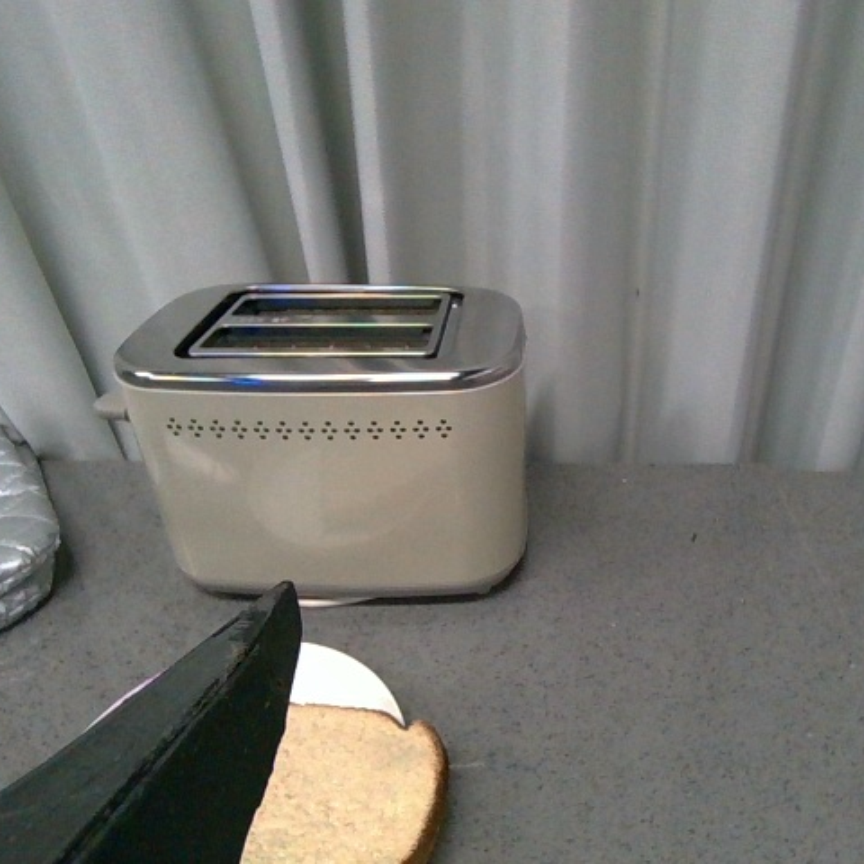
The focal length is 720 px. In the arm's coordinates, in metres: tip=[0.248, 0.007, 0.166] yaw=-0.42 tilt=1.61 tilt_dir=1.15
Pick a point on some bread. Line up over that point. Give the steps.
Bread: at (359, 783)
Going straight down, the gripper lands: below the picture
Error right in the picture ≈ -0.094 m
Error up in the picture ≈ 0.153 m
Picture right, in the arm's axes = (cos(yaw), sin(yaw)) = (cos(-0.42), sin(-0.42)) = (0.913, -0.408)
Picture up, in the arm's axes = (-sin(yaw), cos(yaw)) = (0.408, 0.913)
Move = error right × picture right + error up × picture up = -0.094 × (0.913, -0.408) + 0.153 × (0.408, 0.913) = (-0.023, 0.178) m
Target = tip + move = (0.248, 0.007) + (-0.023, 0.178) = (0.225, 0.185) m
Distance to move = √((-0.023)² + 0.178²) = 0.179 m
Lined up before moving (within 0.02 m)? 0.179 ≥ 0.02, so no
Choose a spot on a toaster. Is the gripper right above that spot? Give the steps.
Toaster: at (330, 431)
Going straight down, the gripper lands: below the picture
Error right in the picture ≈ -0.122 m
Error up in the picture ≈ 0.294 m
Picture right, in the arm's axes = (cos(yaw), sin(yaw)) = (cos(-0.42), sin(-0.42)) = (0.913, -0.408)
Picture up, in the arm's axes = (-sin(yaw), cos(yaw)) = (0.408, 0.913)
Move = error right × picture right + error up × picture up = -0.122 × (0.913, -0.408) + 0.294 × (0.408, 0.913) = (0.009, 0.318) m
Target = tip + move = (0.248, 0.007) + (0.009, 0.318) = (0.257, 0.325) m
Distance to move = √(0.009² + 0.318²) = 0.318 m
Lined up (within 0.02 m)? 0.318 ≥ 0.02, so no
